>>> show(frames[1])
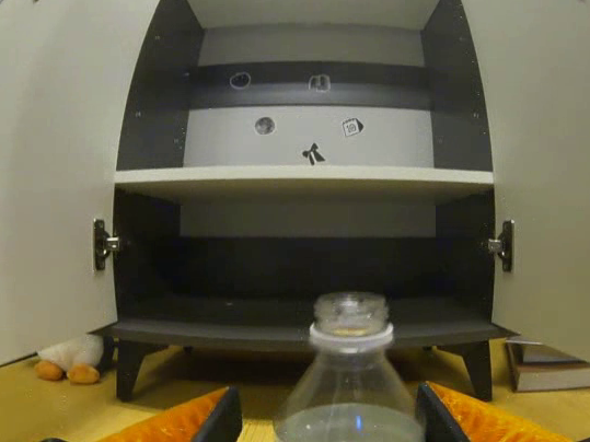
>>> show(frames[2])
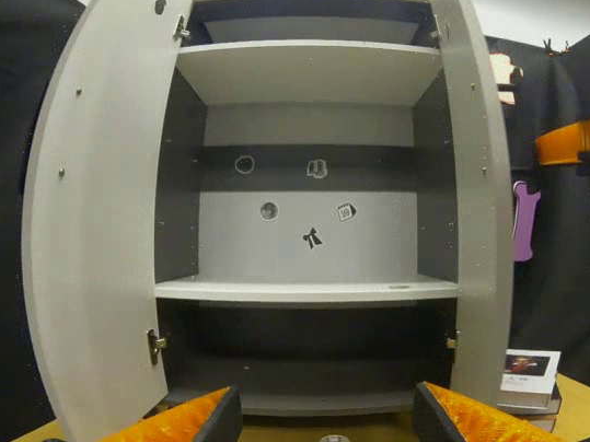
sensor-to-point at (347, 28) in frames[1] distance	667 mm
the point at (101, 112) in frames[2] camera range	323 mm
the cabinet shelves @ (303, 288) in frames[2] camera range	541 mm
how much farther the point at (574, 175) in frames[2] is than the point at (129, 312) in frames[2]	483 mm
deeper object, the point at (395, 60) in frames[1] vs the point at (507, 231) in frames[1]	the point at (395, 60) in frames[1]
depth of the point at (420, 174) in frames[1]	373 mm
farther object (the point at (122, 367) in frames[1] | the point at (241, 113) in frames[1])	the point at (241, 113) in frames[1]
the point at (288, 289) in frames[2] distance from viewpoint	531 mm
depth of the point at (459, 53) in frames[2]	436 mm
